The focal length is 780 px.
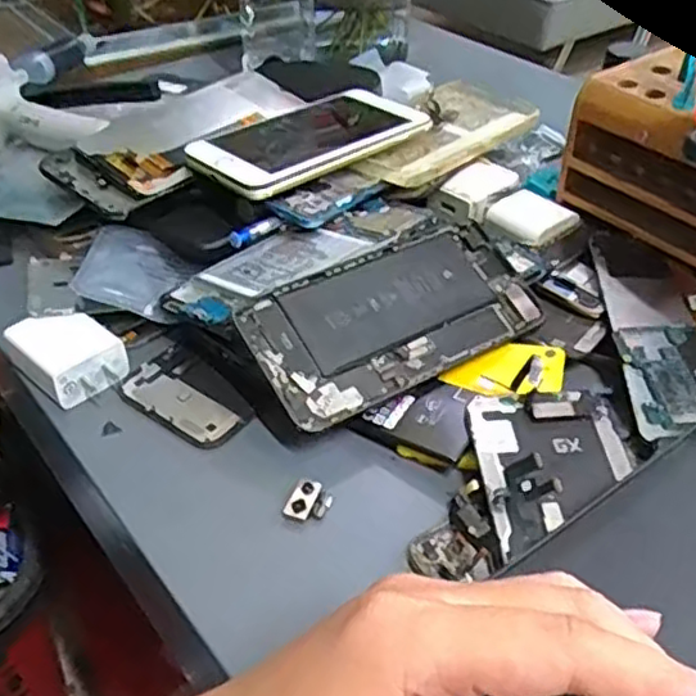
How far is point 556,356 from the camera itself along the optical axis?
1.296 feet

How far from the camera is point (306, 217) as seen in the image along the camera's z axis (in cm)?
45.3

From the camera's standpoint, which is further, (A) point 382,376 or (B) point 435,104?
(B) point 435,104

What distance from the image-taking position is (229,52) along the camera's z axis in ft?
2.495

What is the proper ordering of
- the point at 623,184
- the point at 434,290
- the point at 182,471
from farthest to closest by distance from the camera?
the point at 623,184, the point at 434,290, the point at 182,471

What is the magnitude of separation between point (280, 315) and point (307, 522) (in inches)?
4.00

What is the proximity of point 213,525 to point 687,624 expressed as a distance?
0.190 meters

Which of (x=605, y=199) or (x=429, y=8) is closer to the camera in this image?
(x=605, y=199)

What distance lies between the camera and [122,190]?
463 millimetres

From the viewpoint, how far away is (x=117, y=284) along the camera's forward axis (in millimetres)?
425

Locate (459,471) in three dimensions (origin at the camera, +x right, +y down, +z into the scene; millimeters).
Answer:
(50, 56, 351)

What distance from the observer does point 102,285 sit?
419mm

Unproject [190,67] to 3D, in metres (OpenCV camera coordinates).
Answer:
(-0.146, -0.261, 0.729)

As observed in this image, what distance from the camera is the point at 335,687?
201mm

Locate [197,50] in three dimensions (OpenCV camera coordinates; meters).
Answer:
(-0.144, -0.284, 0.749)

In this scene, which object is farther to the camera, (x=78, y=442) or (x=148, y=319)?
(x=148, y=319)

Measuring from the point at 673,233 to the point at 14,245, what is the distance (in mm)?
398

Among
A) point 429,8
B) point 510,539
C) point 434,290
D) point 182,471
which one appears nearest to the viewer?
point 510,539

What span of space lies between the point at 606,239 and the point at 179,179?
0.258m

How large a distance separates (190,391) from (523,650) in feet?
0.791

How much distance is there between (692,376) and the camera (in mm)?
373

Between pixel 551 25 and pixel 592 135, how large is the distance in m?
1.918

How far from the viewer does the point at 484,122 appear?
576 millimetres
